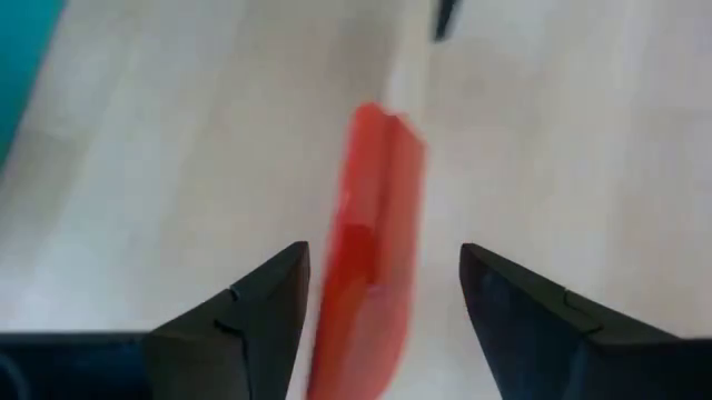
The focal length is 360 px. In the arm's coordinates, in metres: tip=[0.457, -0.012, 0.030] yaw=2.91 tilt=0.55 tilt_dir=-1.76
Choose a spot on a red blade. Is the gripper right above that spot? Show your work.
Red blade: pixel (342, 351)
Where the gripper would land: (381, 263)
Gap right in the picture ≈ -0.013 m
Gap up in the picture ≈ -0.024 m
Picture right, in the arm's axes = (cos(yaw), sin(yaw)) = (cos(2.91), sin(2.91)) = (-0.973, 0.230)
Picture up, in the arm's axes = (-sin(yaw), cos(yaw)) = (-0.230, -0.973)
Move = gap right × picture right + gap up × picture up = -0.013 × (-0.973, 0.230) + (-0.024) × (-0.230, -0.973) = (0.018, 0.020) m
Target = tip + move = (0.457, -0.012) + (0.018, 0.020) = (0.475, 0.008) m
Length of the move = √(0.018² + 0.020²) = 0.027 m
Lined up (within 0.02 m)? 0.027 ≥ 0.02, so no
